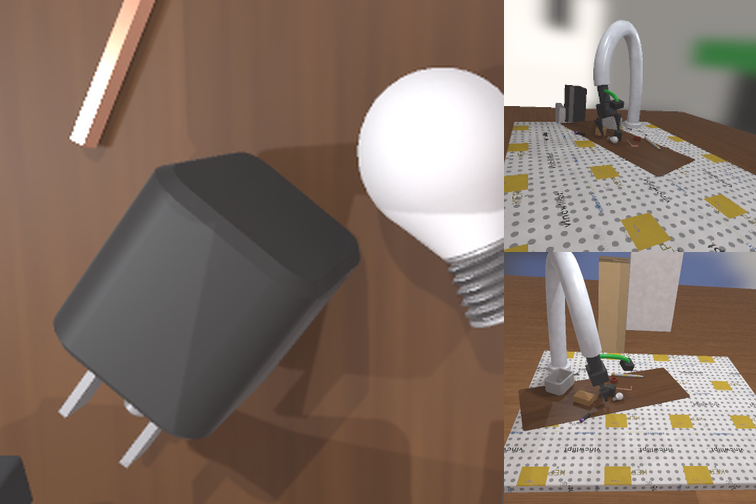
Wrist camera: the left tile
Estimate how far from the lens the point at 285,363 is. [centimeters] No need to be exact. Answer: 15 centimeters.
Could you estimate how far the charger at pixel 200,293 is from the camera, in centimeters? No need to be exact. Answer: 11 centimeters.
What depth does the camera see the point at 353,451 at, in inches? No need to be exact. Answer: 6 inches.
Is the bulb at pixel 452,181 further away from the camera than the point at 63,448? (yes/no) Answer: No.
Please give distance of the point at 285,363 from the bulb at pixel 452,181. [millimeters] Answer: 56 millimeters.
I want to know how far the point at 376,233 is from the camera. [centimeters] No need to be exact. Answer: 14 centimeters.
